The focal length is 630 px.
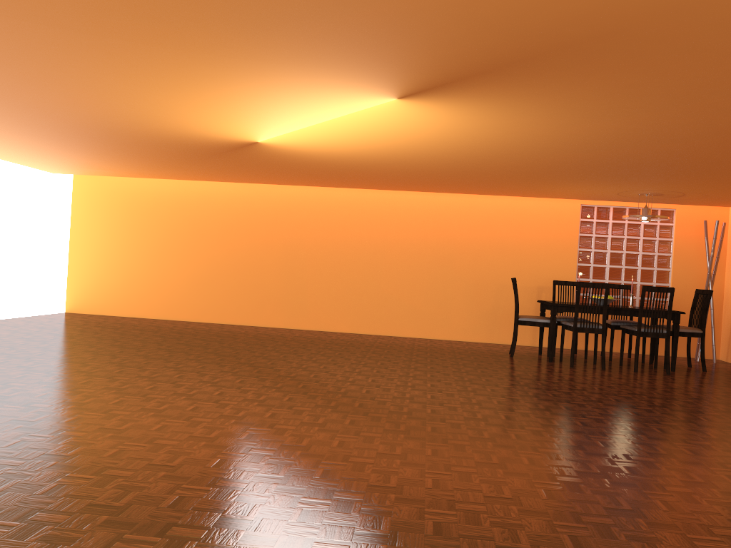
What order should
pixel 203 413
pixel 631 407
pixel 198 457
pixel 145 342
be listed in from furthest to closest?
pixel 145 342
pixel 631 407
pixel 203 413
pixel 198 457

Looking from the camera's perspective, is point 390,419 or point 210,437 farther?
point 390,419

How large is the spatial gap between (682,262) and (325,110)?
17.7 feet

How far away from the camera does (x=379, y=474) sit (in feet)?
8.04

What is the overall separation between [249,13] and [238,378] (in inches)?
102

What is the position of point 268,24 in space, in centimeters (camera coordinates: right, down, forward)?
(-38, -97, 245)

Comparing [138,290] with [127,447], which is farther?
[138,290]

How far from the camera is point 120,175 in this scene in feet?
24.3

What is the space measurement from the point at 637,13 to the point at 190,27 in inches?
65.8

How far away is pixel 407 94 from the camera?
3299mm

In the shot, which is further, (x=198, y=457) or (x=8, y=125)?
(x=8, y=125)

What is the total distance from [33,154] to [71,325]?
180 cm

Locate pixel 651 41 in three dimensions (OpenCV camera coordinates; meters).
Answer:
(1.08, -0.88, 2.39)

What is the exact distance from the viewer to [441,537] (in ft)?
6.24

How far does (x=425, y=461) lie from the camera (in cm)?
266

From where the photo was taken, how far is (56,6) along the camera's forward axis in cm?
240

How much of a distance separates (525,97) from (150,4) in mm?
1836

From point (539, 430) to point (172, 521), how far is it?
2075 mm

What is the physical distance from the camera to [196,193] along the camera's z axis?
7928mm

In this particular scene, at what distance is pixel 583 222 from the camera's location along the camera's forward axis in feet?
24.5

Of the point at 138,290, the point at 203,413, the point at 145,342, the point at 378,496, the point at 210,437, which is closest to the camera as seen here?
the point at 378,496

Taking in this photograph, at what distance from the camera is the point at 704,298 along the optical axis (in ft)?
20.6

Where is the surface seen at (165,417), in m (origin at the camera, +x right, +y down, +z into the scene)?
(-0.98, 0.71, 3.12)
